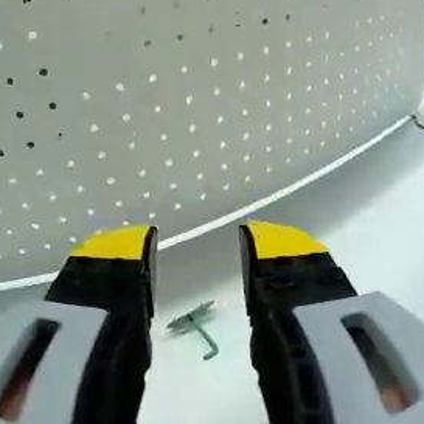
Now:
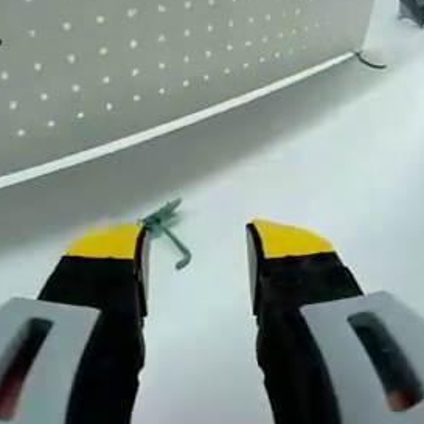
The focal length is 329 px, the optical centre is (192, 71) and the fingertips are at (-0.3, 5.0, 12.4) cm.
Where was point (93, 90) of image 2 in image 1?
[130, 182]
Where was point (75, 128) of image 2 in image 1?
[115, 215]
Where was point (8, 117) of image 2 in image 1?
[50, 207]
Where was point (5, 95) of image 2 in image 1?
[44, 189]
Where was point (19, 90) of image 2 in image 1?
[56, 184]
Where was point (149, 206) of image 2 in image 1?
[185, 305]
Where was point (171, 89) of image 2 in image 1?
[210, 174]
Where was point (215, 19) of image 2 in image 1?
[248, 106]
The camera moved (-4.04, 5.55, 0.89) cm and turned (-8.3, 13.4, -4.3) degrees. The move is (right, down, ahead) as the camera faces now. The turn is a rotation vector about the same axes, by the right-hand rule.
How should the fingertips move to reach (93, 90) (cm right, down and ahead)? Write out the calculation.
Match in image 1: (130, 182)
Lens distortion: too large to triangulate
Estimated depth: about 25.7 cm
Right of the camera: about -7.9 cm
Down from the camera: about 1.6 cm
Offset = (right, down, depth) - fingertips = (-7.9, 1.6, 25.7) - (-0.3, 5.0, 12.4) = (-7.6, -3.4, 13.3) cm
Would closing now pinch that exact spot? no
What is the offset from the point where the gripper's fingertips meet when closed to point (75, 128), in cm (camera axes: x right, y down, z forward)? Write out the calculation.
Match in image 1: (115, 215)
Lens distortion: too large to triangulate
Estimated depth: about 26.0 cm
Right of the camera: about -9.8 cm
Down from the camera: about 4.7 cm
Offset = (right, down, depth) - fingertips = (-9.8, 4.7, 26.0) - (-0.3, 5.0, 12.4) = (-9.5, -0.3, 13.6) cm
Would closing now pinch that exact spot? no
